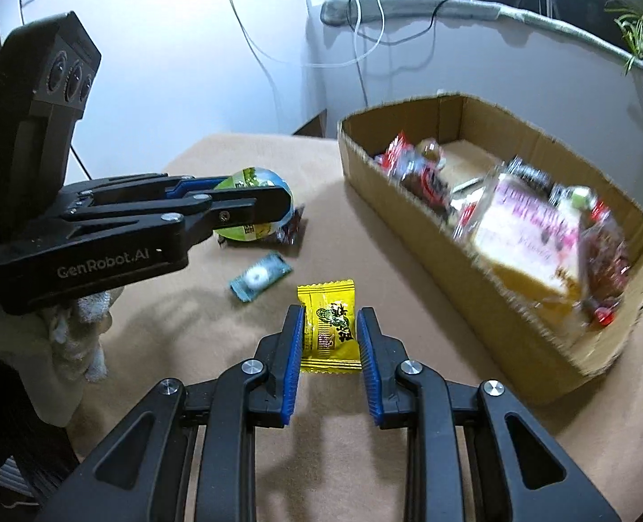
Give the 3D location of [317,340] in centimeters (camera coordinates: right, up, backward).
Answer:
(-0.2, -3.7, -12.5)

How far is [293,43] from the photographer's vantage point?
0.50m

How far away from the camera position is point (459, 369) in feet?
0.46

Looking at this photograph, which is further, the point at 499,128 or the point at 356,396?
the point at 499,128

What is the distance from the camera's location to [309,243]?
22.0cm

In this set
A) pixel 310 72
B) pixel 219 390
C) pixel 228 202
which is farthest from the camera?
pixel 310 72

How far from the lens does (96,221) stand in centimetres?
7.9

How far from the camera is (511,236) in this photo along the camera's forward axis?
0.451 ft

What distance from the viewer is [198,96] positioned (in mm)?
384

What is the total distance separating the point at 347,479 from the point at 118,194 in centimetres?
19.7

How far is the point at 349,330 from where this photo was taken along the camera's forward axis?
124 mm

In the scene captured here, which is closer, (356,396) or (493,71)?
(356,396)

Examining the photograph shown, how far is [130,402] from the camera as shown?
150mm

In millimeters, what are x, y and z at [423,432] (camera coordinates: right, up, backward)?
(24, -41, -53)

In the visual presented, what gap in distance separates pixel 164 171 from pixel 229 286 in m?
0.28

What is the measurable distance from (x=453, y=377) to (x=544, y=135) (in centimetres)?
22.1

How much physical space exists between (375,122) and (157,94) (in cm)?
34.6

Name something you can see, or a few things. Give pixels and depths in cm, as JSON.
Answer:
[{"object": "small teal mint wrapper", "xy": [260, 276], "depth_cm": 20.3}, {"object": "yellow candy packet", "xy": [329, 331], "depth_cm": 12.5}]
